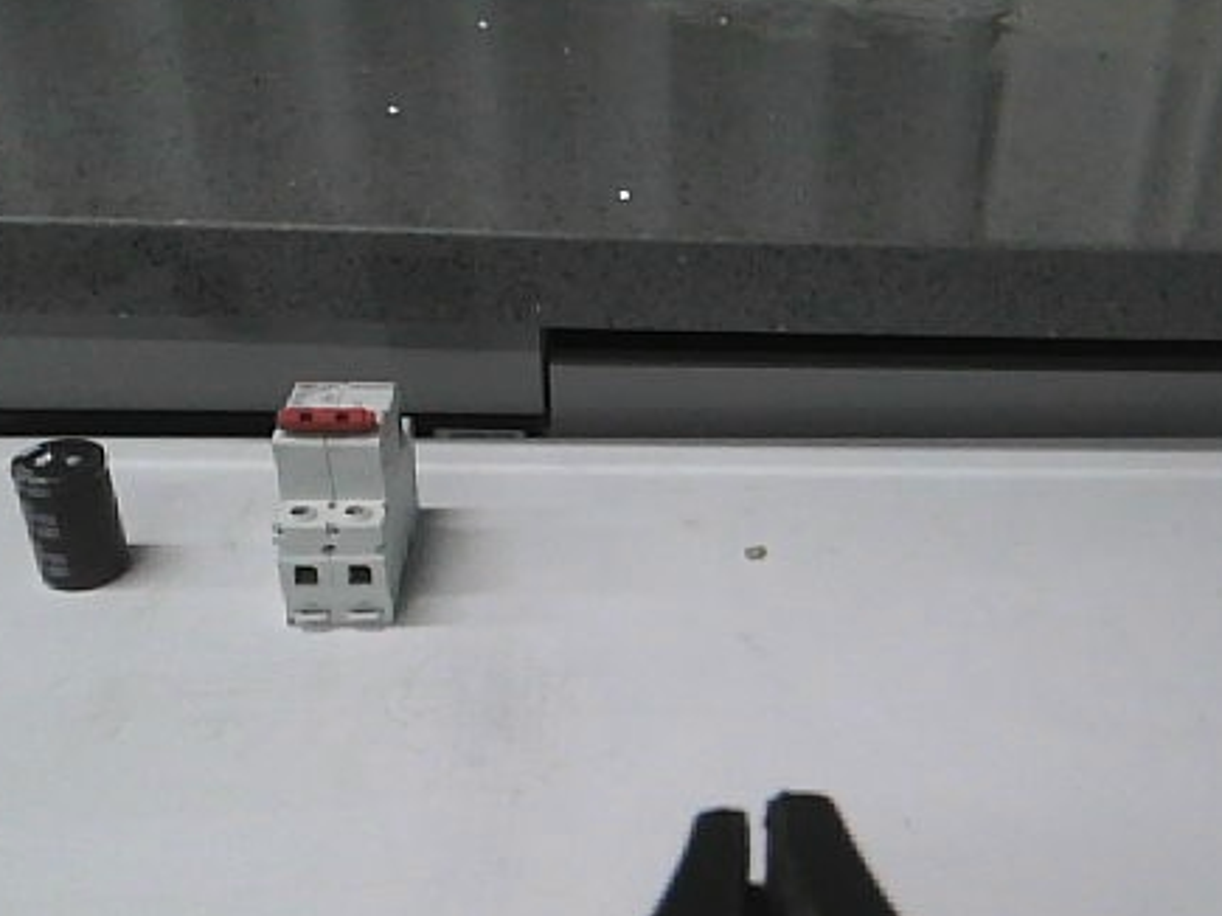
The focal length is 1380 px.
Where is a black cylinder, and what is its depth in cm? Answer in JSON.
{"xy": [66, 481], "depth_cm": 47.1}
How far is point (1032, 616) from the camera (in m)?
0.507
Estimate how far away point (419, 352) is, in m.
0.588
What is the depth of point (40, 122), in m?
0.620
